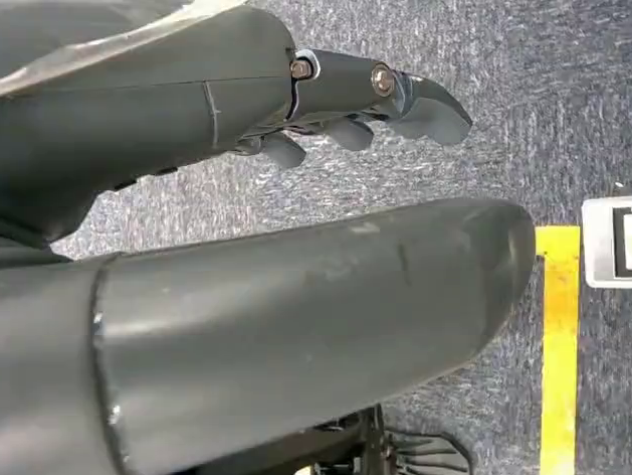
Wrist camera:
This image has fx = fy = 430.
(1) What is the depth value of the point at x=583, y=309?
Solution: 55.3 centimeters
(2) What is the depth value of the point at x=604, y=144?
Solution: 54.2 centimeters
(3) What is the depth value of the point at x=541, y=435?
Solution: 58.3 centimeters
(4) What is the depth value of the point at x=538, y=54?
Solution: 58.8 centimeters
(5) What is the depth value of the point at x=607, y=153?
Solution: 54.0 centimeters
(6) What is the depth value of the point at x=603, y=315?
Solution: 54.0 centimeters
